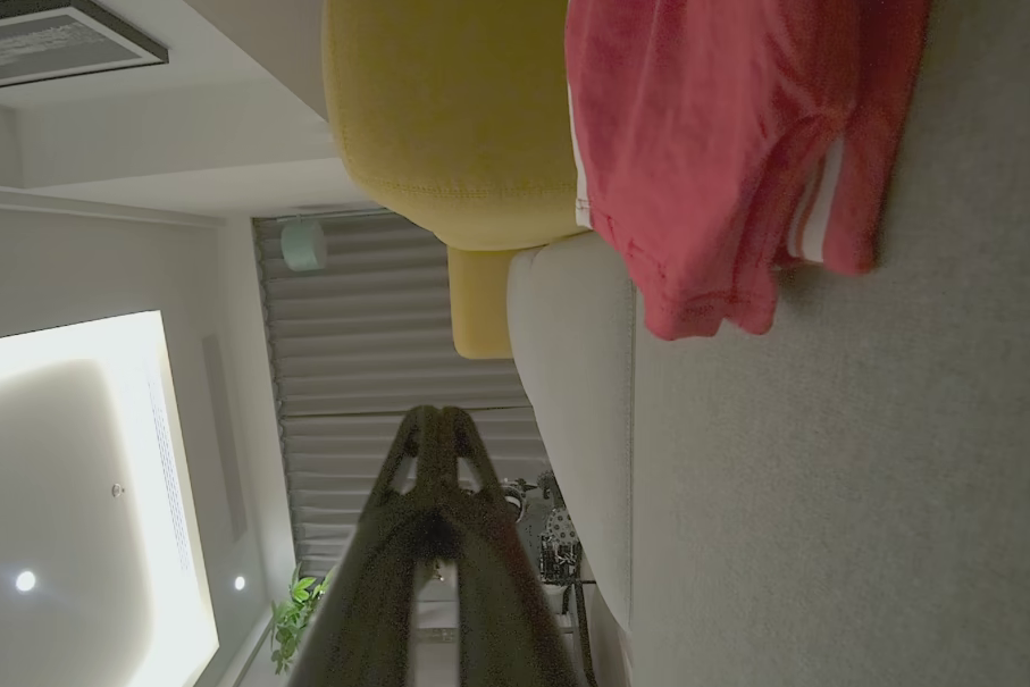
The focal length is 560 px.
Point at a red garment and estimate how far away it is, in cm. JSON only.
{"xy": [728, 93], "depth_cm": 17.3}
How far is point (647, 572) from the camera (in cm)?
46.2
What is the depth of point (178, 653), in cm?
313.3
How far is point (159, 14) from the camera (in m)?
1.300
